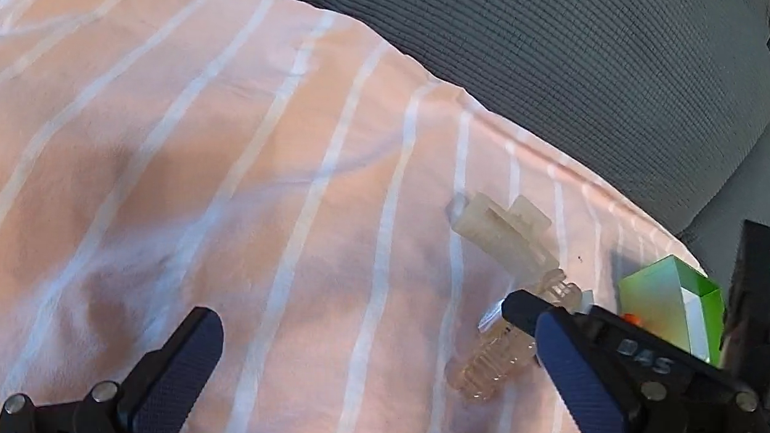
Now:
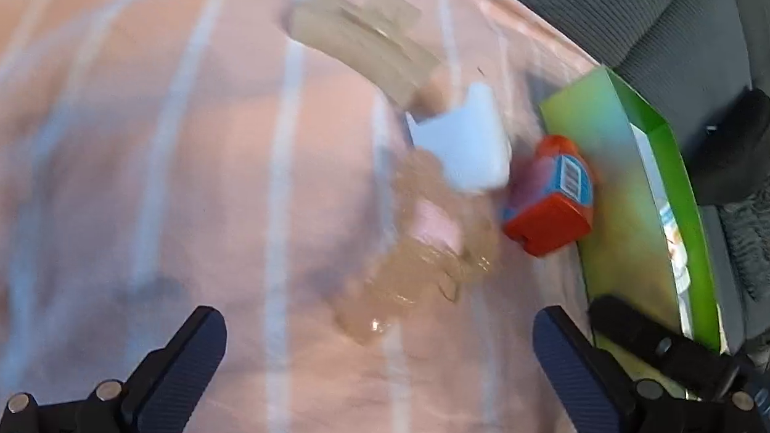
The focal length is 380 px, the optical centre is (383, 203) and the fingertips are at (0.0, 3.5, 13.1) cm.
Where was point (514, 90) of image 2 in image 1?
[601, 271]
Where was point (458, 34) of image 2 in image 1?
[567, 225]
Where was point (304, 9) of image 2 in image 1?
[463, 204]
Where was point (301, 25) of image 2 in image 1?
[462, 221]
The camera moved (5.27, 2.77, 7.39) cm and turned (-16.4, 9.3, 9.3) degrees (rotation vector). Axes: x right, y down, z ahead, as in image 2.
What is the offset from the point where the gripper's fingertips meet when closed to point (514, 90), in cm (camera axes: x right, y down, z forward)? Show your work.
Same point in image 1: (601, 271)
Lens distortion: too large to triangulate
Depth ≈ 27.8 cm
Right of the camera ≈ 10.4 cm
Down from the camera ≈ -8.9 cm
Offset = (right, down, depth) − fingertips = (10.4, -8.9, 27.8) − (0.0, 3.5, 13.1) = (10.4, -12.4, 14.7) cm
Between the fingers? no
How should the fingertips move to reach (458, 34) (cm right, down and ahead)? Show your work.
Same point in image 1: (567, 225)
Lens distortion: too large to triangulate
Depth ≈ 26.5 cm
Right of the camera ≈ 5.8 cm
Down from the camera ≈ -12.8 cm
Offset = (right, down, depth) − fingertips = (5.8, -12.8, 26.5) − (0.0, 3.5, 13.1) = (5.8, -16.3, 13.4) cm
Between the fingers? no
